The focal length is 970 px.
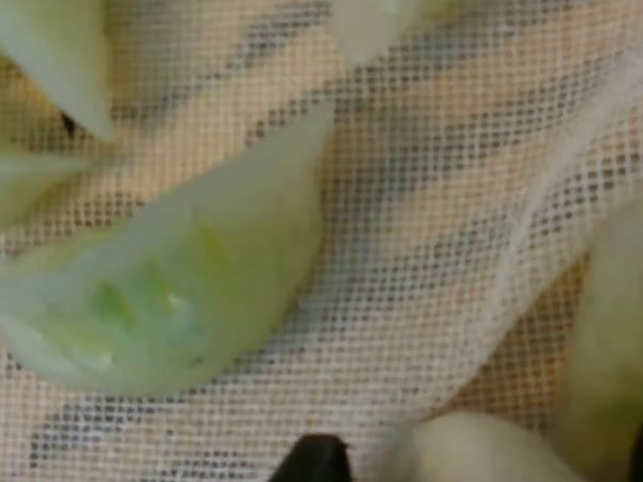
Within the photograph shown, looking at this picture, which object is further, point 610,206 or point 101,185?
point 101,185

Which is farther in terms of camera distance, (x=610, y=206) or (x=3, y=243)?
(x=3, y=243)

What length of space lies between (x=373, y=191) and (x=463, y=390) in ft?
0.10

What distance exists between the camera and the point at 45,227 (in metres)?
0.16

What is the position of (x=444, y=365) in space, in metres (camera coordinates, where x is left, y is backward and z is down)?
(-0.017, -0.132, 0.017)

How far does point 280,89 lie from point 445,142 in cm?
2.6

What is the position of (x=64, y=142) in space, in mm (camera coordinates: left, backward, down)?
(39, -156, -15)

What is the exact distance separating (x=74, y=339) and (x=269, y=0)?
5.5 cm

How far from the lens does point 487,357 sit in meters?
0.13

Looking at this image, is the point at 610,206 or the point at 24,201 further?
the point at 24,201

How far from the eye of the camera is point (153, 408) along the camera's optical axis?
148mm

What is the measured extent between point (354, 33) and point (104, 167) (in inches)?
1.75

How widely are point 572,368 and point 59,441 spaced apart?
0.08m

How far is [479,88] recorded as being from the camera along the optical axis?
13.3cm

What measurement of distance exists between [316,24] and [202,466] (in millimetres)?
66

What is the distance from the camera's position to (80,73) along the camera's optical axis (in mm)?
149

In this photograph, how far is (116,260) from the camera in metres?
0.13

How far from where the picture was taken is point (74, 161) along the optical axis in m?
0.15

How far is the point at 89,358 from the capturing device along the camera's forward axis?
0.441ft

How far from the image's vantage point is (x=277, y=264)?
0.440ft

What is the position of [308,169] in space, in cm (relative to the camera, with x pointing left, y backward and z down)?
(0.2, -13.6, -1.0)
